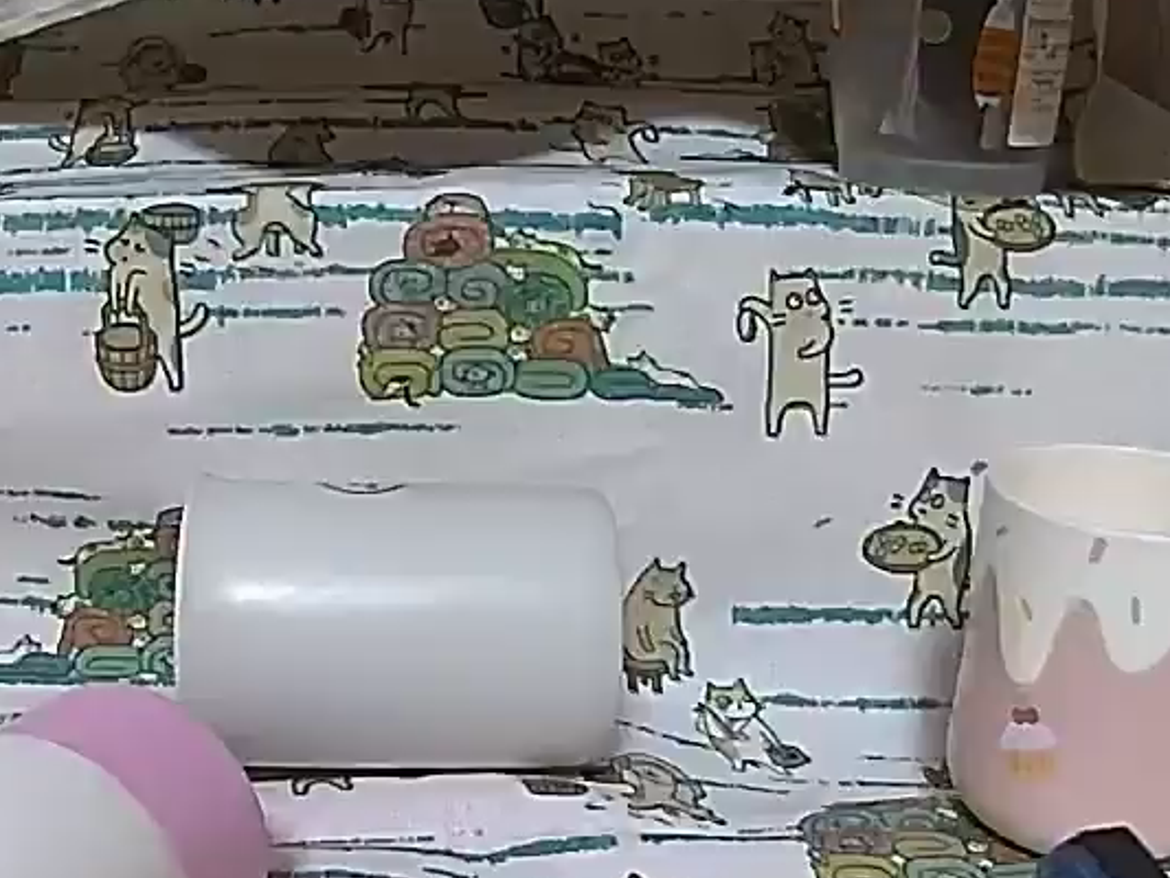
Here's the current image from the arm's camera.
Input: Sweeping a sheet leftward across the whole view, which ends up covered first: the pink drip-pattern mug located at (1122, 576) or the white cup located at (389, 626)? Answer in JSON.
Output: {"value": "the pink drip-pattern mug"}
Input: Two claims: the pink drip-pattern mug located at (1122, 576) is to the left of the white cup located at (389, 626), or the pink drip-pattern mug located at (1122, 576) is to the right of the white cup located at (389, 626), from the camera's view. Which direction appears in the true claim: right or left? Answer in JSON.
Output: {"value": "right"}
